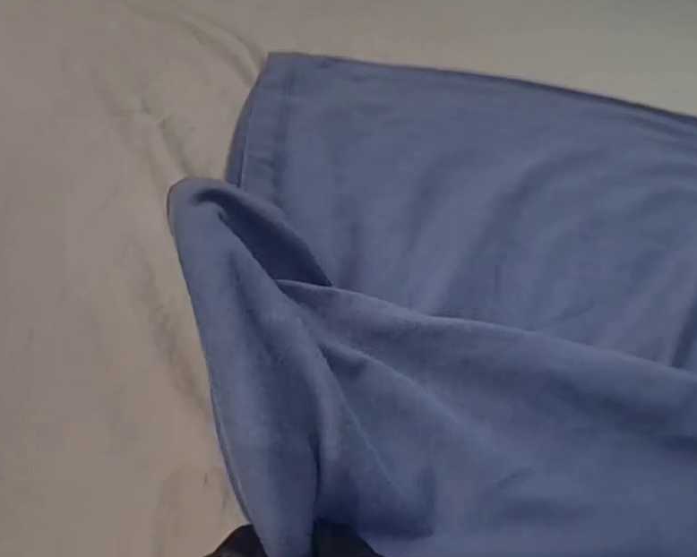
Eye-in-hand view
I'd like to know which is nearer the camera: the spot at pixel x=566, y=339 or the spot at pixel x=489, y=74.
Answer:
spot at pixel x=566, y=339
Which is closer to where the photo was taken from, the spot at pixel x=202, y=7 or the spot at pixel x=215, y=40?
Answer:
spot at pixel x=215, y=40
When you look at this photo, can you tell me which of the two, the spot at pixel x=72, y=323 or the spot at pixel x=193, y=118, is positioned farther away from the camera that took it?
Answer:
spot at pixel x=193, y=118
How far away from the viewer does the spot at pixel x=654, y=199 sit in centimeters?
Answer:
26.5
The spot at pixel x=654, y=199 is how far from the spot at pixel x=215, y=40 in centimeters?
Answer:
33.5
